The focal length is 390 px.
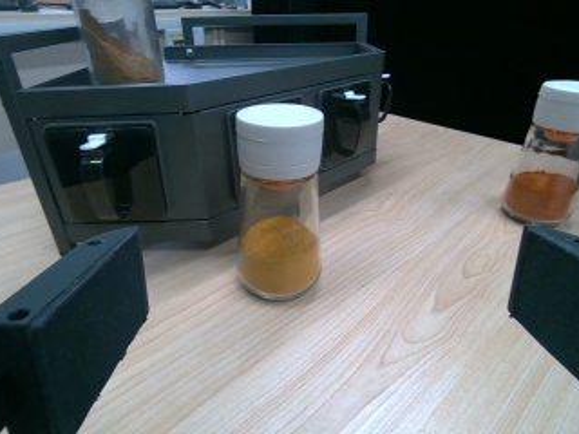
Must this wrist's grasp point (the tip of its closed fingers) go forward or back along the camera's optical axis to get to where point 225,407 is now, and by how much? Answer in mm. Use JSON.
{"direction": "forward", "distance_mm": 136}

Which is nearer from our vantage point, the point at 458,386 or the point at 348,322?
the point at 458,386

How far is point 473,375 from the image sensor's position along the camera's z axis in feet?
0.900

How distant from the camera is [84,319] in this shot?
0.070 metres

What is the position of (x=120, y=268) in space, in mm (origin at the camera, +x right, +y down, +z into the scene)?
(-36, 11, 83)

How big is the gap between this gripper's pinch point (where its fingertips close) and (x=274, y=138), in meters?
0.166

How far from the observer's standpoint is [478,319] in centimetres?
32.5

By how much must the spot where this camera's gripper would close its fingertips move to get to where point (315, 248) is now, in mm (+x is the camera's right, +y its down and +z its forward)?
(14, 19, 222)

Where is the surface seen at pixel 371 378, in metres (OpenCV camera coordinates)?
(0.057, 0.112, 0.271)

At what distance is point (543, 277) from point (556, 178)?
414mm

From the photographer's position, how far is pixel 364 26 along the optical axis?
58.1 centimetres

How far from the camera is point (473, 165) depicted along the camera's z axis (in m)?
0.648

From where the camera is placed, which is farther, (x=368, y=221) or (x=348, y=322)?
(x=368, y=221)

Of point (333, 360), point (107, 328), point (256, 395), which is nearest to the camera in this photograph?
point (107, 328)

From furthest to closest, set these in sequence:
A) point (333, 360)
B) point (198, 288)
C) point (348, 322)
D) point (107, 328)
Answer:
point (198, 288)
point (348, 322)
point (333, 360)
point (107, 328)

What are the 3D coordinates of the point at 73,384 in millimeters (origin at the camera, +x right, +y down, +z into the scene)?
(-37, 29, 66)

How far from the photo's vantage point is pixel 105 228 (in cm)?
38.6

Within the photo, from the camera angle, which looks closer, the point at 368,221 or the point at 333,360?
the point at 333,360

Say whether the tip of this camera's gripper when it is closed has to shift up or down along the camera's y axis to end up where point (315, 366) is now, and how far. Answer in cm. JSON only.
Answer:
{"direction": "down", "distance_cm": 9.9}

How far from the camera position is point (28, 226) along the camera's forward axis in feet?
1.498

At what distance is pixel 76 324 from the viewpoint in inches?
2.66

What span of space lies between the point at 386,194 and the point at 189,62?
0.347 m

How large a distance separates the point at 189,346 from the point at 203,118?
0.187 m

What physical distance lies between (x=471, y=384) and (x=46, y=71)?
66.44 inches

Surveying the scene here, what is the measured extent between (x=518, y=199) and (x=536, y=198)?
0.067 ft

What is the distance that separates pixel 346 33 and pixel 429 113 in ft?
2.000

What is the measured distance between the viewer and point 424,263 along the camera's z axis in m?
0.397
